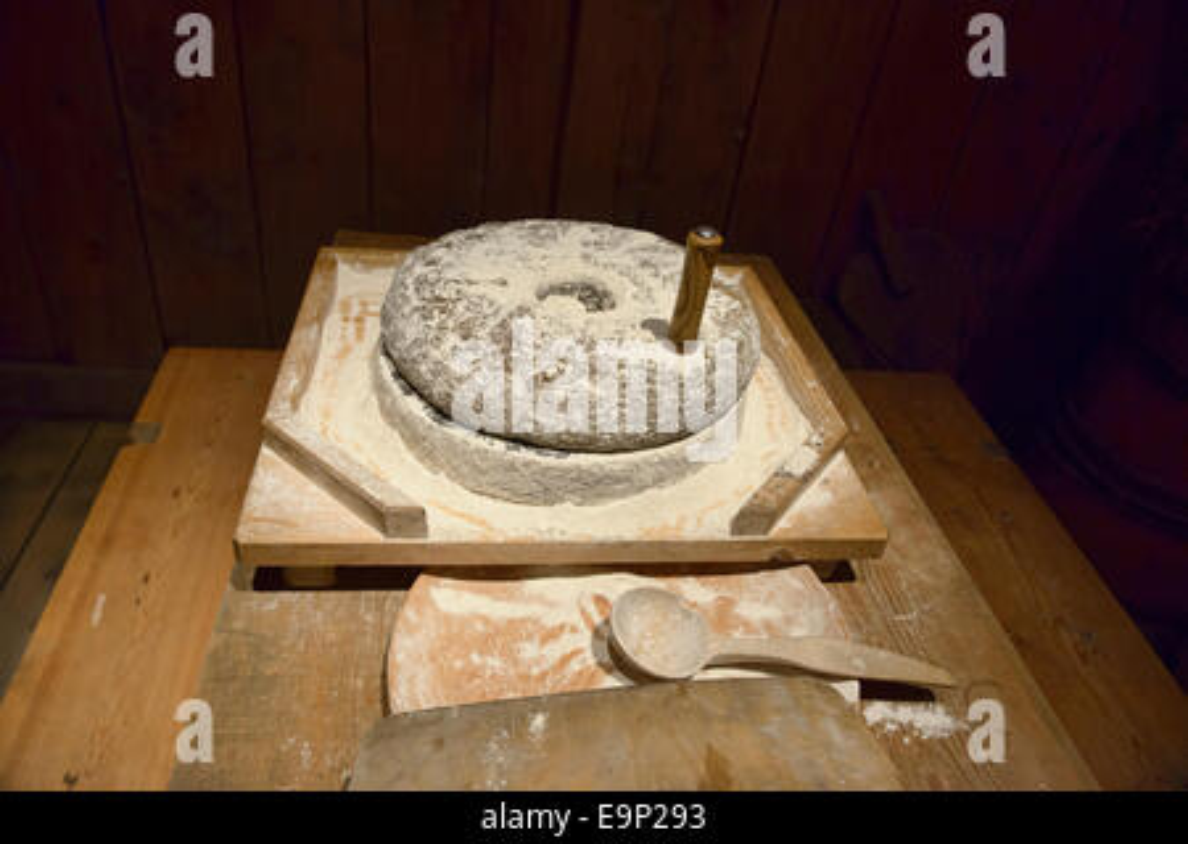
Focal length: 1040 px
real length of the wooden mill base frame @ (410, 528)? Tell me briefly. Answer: Maybe 61.5cm.
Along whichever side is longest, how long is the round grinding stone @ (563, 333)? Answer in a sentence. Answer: I'd say 40.0cm.
